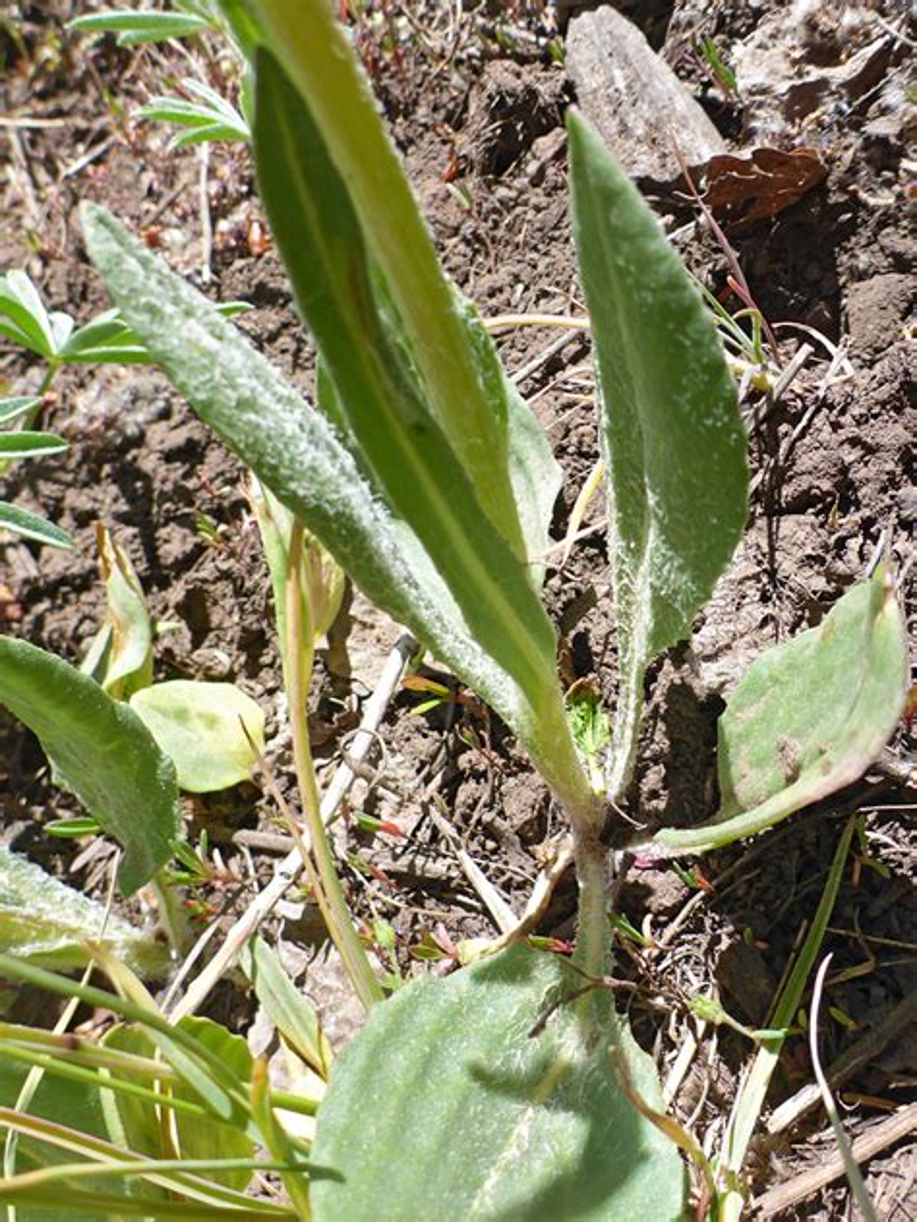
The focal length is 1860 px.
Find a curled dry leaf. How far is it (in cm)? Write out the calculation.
Location: (761, 182)
Edges: (705, 196), (827, 167)
Size in the image = √((827 − 705)² + (196 − 167)²) = 125 px
Real size ≈ 2.3 cm
Depth = focal length × real size ÷ size in the image = 1860 × 2.3 ÷ 125 = 34.2 cm
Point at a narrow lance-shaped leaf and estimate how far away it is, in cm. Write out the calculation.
Location: (654, 426)
Edges: (573, 113), (625, 785)
Size in the image = √((625 − 573)² + (785 − 113)²) = 674 px
Real size ≈ 9.3 cm
Depth = focal length × real size ÷ size in the image = 1860 × 9.3 ÷ 674 = 25.7 cm
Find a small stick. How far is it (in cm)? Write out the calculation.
Location: (295, 857)
Edges: (178, 1019), (414, 640)
Size in the image = √((414 − 178)² + (1019 − 640)²) = 446 px
Real size ≈ 7.9 cm
Depth = focal length × real size ÷ size in the image = 1860 × 7.9 ÷ 446 = 32.9 cm
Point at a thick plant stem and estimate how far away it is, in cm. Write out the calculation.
Location: (308, 785)
Edges: (293, 526), (366, 1006)
Size in the image = √((366 − 293)² + (1006 − 526)²) = 486 px
Real size ≈ 8.0 cm
Depth = focal length × real size ÷ size in the image = 1860 × 8.0 ÷ 486 = 30.6 cm
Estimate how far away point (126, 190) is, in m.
0.45
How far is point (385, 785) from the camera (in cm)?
34.2
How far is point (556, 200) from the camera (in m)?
0.38
